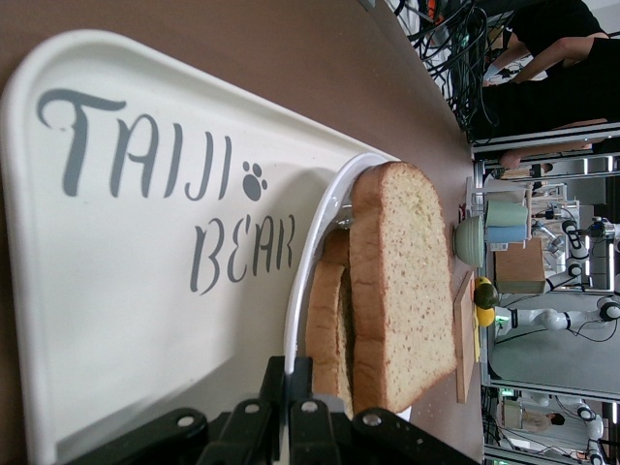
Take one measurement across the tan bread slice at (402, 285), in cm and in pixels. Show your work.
Physical size ≈ 13.6 cm
Endpoints: (399, 162), (405, 408)
Size in the image = √((405 − 399)² + (408 − 162)²) = 246 px
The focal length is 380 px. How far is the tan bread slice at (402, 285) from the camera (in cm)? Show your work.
Depth = focal length × physical size / size in the image = 380 × 13.6 / 246 = 21.0 cm
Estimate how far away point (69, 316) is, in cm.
10.9
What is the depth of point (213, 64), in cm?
17.0
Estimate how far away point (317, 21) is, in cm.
26.6
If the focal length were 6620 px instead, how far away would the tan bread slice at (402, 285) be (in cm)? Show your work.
Depth = focal length × physical size / size in the image = 6620 × 13.6 / 246 = 366.0 cm
